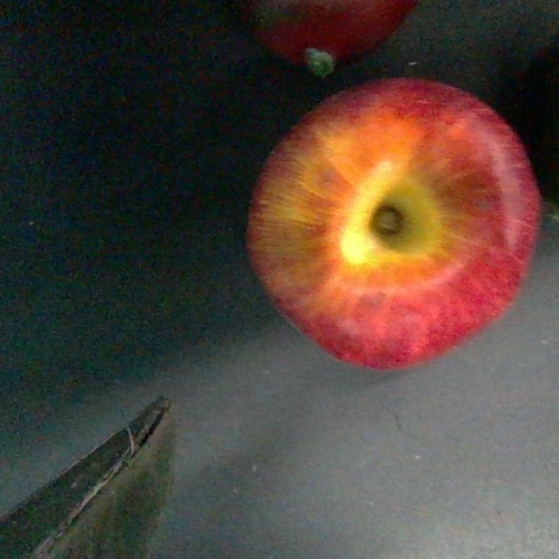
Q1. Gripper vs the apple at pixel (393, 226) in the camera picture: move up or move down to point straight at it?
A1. up

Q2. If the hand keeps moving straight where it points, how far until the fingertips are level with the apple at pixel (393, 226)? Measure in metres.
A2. 0.046

